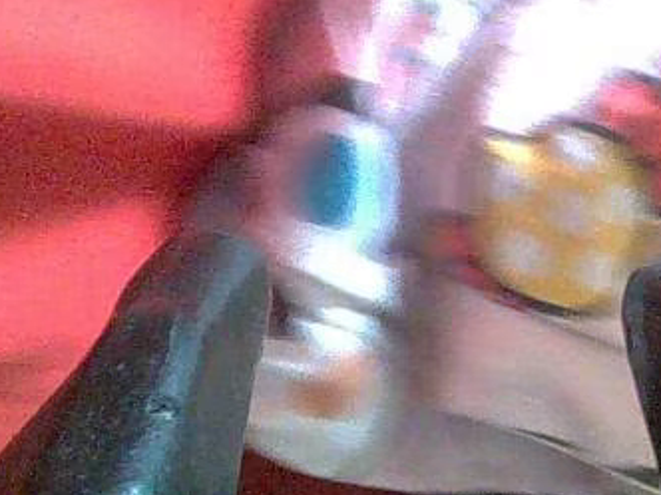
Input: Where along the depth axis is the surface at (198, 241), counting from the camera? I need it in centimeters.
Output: That's 9.8 centimetres.
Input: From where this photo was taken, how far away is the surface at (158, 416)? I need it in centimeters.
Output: The depth is 6.5 centimetres.
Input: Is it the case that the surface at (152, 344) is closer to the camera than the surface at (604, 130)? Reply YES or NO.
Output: YES
